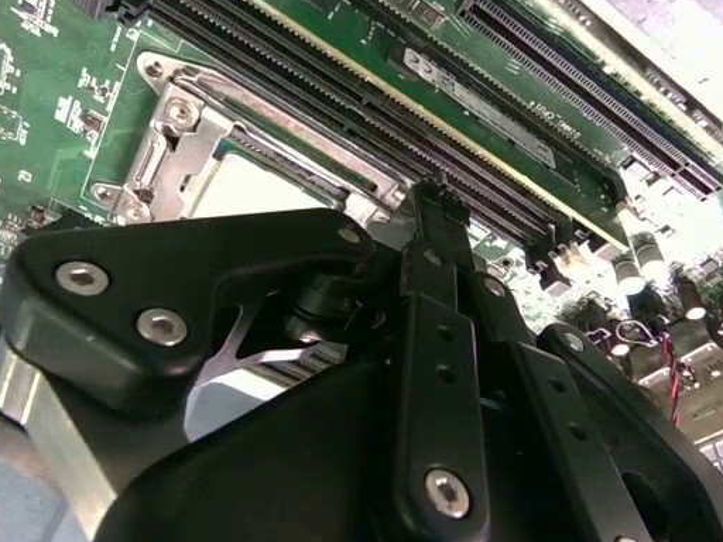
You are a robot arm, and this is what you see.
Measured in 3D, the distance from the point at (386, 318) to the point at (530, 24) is 8 centimeters.
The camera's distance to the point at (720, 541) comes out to 8 centimeters.
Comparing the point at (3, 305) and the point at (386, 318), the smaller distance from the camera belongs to the point at (3, 305).
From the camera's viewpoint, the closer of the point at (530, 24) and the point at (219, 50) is the point at (530, 24).
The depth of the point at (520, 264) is 19 centimeters.
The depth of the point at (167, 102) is 16 centimeters.
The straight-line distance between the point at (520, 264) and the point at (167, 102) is 12 centimeters.
